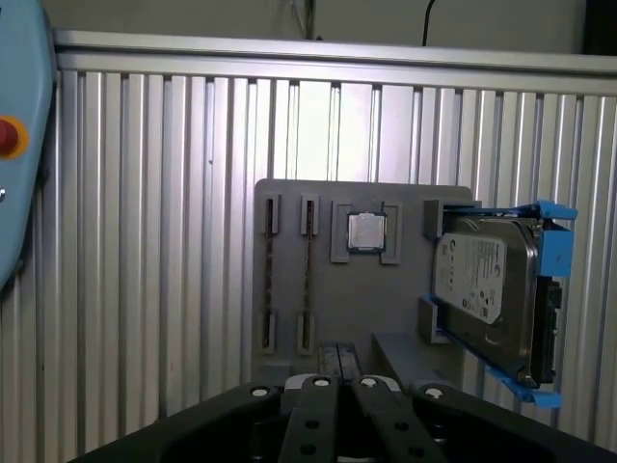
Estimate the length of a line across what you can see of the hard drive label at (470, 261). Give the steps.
True span ≈ 5.9 cm
Endpoints: (465, 311), (473, 234)
Span in the image = √((473 - 465)² + (311 - 234)²) = 77 px
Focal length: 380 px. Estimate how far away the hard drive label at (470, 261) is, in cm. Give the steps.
Depth = focal length · true span / span in the image = 380 · 5.9 / 77 = 29.1 cm
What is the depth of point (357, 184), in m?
0.357
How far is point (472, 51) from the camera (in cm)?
35.4
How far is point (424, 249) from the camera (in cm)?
35.9
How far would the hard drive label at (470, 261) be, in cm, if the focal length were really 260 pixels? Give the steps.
Depth = focal length · true span / span in the image = 260 · 5.9 / 77 = 19.9 cm
